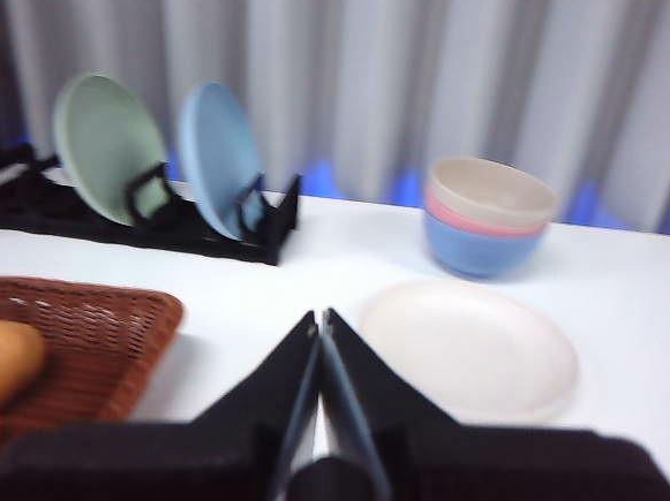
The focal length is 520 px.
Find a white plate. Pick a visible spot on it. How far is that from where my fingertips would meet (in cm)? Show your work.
Where the fingertips would meet: pixel (321, 323), depth ≈ 13.4 cm
White plate: pixel (467, 349), depth ≈ 50.3 cm
Forward = object depth − fingertip depth = 50.3 − 13.4 = 36.9 cm
Right of the fingertips ≈ 14.1 cm
Down from the fingertips ≈ 9.6 cm
Total distance = √(forward² + right² + down²) = √(36.9² + 14.1² + 9.6²) = 40.7 cm
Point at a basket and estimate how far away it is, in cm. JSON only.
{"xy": [81, 316], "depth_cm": 45.0}
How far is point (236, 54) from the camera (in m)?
0.784
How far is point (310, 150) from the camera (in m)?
0.840
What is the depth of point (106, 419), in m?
0.326
